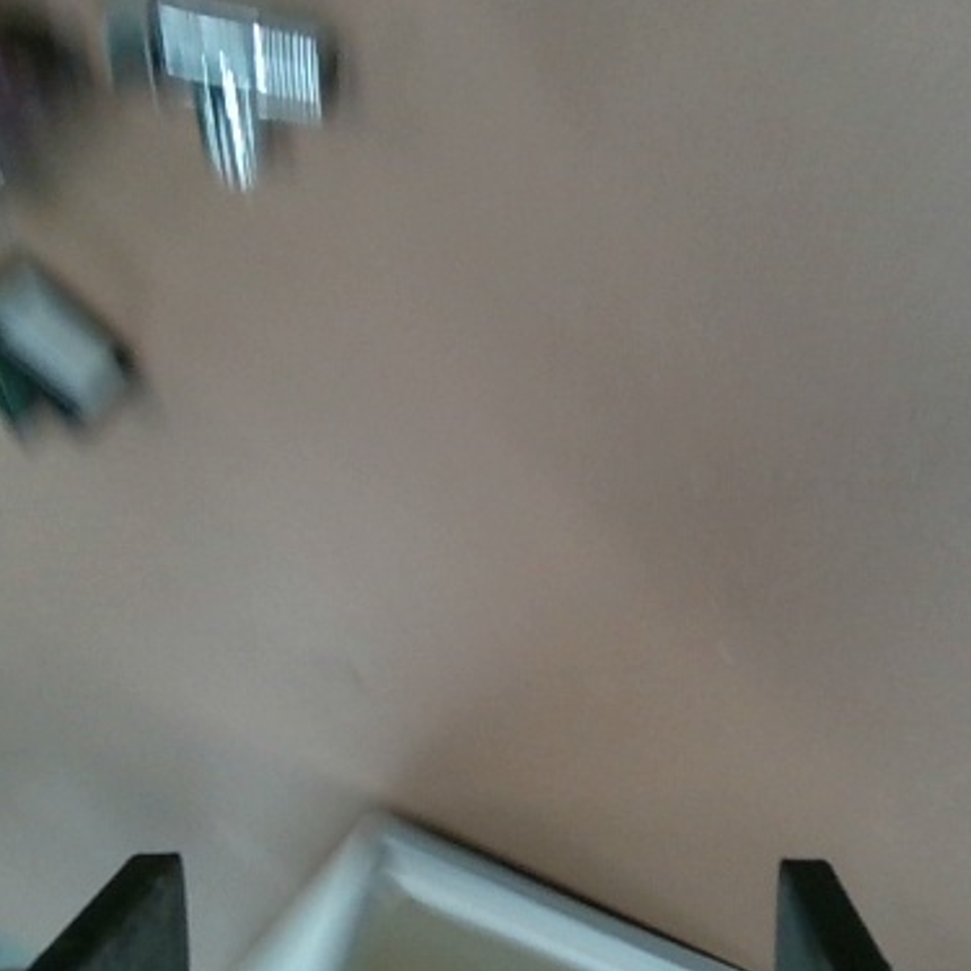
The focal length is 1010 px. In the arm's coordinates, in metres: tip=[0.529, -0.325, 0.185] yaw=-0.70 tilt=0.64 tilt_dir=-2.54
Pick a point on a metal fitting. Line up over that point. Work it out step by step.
Metal fitting: at (234, 71)
Going straight down, the gripper lands at: (628, 339)
Offset right in the image ~ -0.105 m
Offset up in the image ~ 0.079 m
Image right, in the arm's axes = (cos(yaw), sin(yaw)) = (cos(-0.70), sin(-0.70)) = (0.765, -0.644)
Image up, in the arm's axes = (-sin(yaw), cos(yaw)) = (0.644, 0.765)
Move = offset right * image right + offset up * image up = -0.105 * (0.765, -0.644) + 0.079 * (0.644, 0.765) = (-0.029, 0.128) m
New position = tip + move = (0.529, -0.325) + (-0.029, 0.128) = (0.500, -0.197) m
Distance to move = sqrt((-0.029)**2 + 0.128**2) = 0.131 m
Lined up before the move (within 0.02 m)? 0.131 >= 0.02, so no
